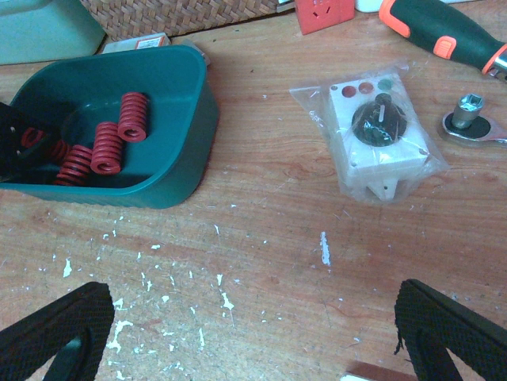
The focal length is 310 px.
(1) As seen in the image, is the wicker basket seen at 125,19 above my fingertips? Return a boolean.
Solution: True.
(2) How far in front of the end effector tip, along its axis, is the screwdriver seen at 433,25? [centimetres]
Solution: That'd be 23.8 cm.
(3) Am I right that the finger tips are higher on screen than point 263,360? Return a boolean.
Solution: True.
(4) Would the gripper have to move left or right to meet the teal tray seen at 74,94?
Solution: Looks like left.
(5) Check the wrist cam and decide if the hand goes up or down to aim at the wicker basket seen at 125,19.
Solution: Head up to aim at the wicker basket seen at 125,19.
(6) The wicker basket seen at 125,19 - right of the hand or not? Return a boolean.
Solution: False
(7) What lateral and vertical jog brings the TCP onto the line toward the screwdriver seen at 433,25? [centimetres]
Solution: About 15.7 cm right and 8.0 cm up.
